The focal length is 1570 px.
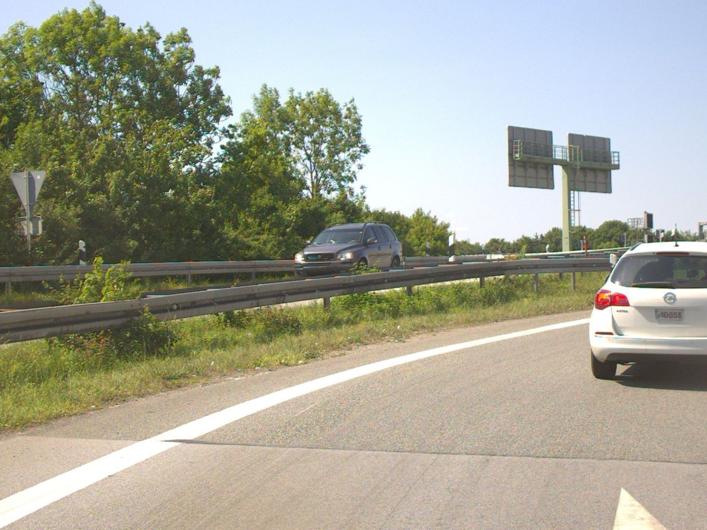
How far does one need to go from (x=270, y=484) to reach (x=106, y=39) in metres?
43.7

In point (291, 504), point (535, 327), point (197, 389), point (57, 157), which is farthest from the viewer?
point (57, 157)

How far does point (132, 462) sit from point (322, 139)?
176 ft

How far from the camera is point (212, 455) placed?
35.0 ft

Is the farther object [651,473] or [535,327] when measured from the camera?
[535,327]

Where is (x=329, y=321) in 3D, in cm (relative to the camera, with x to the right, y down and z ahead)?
(-37, 83, 2343)

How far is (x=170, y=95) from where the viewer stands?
52.2 metres

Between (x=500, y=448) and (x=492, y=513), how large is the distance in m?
2.64

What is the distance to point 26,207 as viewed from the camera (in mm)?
38237

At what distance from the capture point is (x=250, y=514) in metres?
8.54

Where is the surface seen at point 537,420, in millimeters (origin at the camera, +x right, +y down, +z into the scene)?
(1525, 1287, 13041)

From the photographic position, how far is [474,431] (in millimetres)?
12290

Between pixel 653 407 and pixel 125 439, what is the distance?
17.3 ft

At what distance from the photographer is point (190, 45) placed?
177 feet

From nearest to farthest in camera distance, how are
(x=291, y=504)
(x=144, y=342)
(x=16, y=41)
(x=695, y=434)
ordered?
(x=291, y=504) < (x=695, y=434) < (x=144, y=342) < (x=16, y=41)

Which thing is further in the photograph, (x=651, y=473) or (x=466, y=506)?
(x=651, y=473)

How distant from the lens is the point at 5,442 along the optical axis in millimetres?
11106

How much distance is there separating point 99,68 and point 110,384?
3862 centimetres

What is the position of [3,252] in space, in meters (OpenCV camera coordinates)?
(-8.00, -0.28, 35.87)

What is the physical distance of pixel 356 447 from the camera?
11.2 m

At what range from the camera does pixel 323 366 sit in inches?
693

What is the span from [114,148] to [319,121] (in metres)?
16.8

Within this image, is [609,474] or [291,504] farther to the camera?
[609,474]
